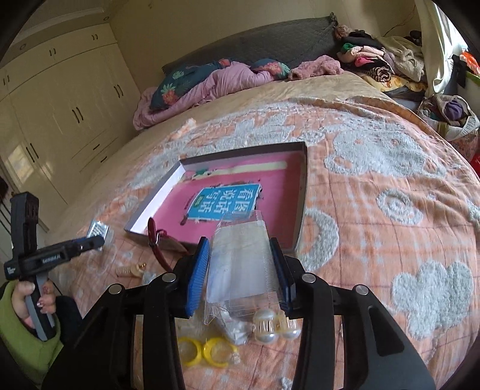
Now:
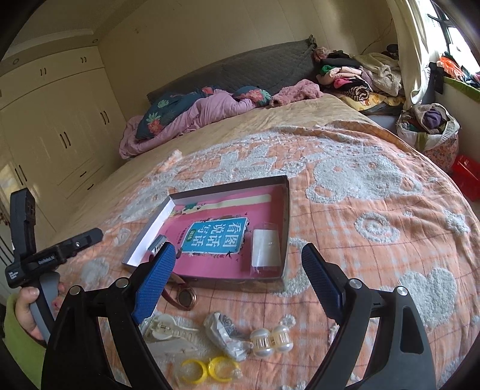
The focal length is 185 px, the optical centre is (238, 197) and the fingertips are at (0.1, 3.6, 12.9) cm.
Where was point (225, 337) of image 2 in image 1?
[225, 316]
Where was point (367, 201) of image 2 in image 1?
[389, 177]
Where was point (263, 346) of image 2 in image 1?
[266, 330]
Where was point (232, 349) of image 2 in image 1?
[231, 330]
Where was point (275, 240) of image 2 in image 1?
[290, 209]
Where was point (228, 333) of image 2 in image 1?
[229, 311]
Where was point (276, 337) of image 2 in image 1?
[283, 321]
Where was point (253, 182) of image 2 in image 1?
[268, 148]
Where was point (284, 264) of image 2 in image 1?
[298, 236]
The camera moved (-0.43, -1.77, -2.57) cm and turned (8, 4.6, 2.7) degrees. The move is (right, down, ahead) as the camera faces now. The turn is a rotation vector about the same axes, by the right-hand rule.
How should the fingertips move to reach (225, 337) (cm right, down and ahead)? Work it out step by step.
In image 1: (225, 316)
Lens distortion: too large to triangulate
Depth ≈ 16.1 cm
Right of the camera ≈ -1.4 cm
Down from the camera ≈ 15.6 cm
Offset = (right, down, depth) − fingertips = (-1.4, 15.6, 16.1) − (0.1, 3.6, 12.9) = (-1.5, 12.0, 3.2) cm
Between the fingers? no
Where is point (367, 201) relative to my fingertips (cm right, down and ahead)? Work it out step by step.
In image 1: (389, 177)
Lens distortion: too large to triangulate
Depth ≈ 27.0 cm
Right of the camera ≈ 22.9 cm
Down from the camera ≈ 0.7 cm
Offset = (right, down, depth) − fingertips = (22.9, 0.7, 27.0) − (0.1, 3.6, 12.9) = (22.8, -2.9, 14.1) cm
Between the fingers? no
